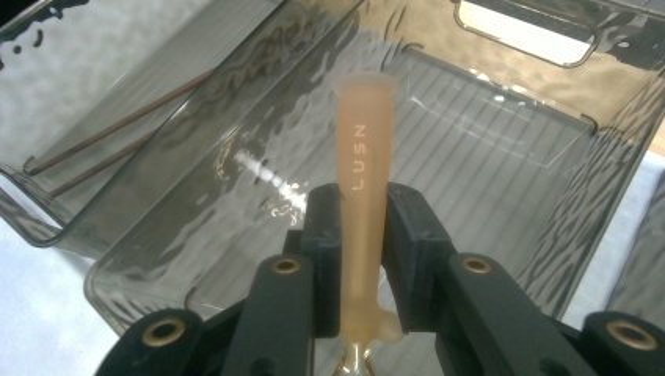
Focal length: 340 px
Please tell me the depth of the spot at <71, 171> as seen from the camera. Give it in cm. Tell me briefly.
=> 25.3 cm or so.
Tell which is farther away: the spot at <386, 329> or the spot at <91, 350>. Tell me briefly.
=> The more distant is the spot at <91, 350>.
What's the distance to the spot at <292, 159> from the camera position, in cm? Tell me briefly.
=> About 22.4 cm.
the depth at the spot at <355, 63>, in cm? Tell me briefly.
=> Roughly 22.8 cm from the viewpoint.
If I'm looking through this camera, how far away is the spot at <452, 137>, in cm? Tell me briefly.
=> Depth: 23.4 cm.
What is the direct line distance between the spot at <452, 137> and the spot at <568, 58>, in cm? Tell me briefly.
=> They're about 8.2 cm apart.
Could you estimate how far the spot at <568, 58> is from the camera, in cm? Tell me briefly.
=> Approximately 20.9 cm.
